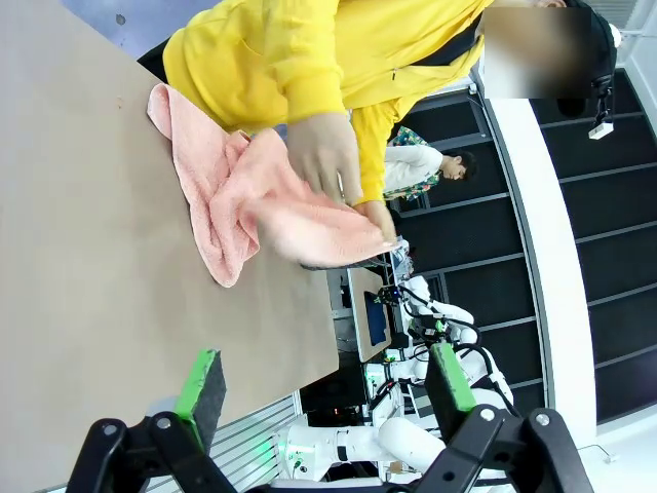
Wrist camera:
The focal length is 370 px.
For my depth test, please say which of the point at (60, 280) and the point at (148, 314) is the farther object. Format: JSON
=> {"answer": "point at (148, 314)"}
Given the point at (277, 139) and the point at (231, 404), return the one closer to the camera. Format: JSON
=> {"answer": "point at (231, 404)"}
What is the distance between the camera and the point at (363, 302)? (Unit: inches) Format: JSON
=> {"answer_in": 87.9}
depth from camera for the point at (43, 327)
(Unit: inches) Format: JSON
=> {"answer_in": 12.0}
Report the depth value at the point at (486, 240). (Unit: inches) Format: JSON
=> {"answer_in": 151.2}
